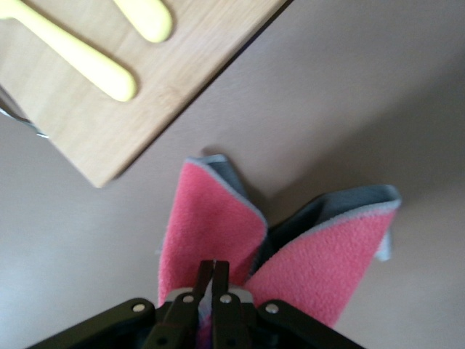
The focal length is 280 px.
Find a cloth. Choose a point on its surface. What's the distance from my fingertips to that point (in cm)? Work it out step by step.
Where the fingertips would meet: at (215, 278), depth ≈ 16.4 cm
Cloth: at (309, 262), depth ≈ 14.8 cm
Ahead = object depth − fingertip depth = 14.8 − 16.4 = -1.6 cm
Right of the fingertips ≈ 5.0 cm
Down from the fingertips ≈ -1.4 cm
Total distance = √(ahead² + right² + down²) = √((-1.6)² + 5.0² + (-1.4)²) = 5.4 cm
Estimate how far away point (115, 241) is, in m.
0.276
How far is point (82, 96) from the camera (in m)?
0.205
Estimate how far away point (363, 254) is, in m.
0.151
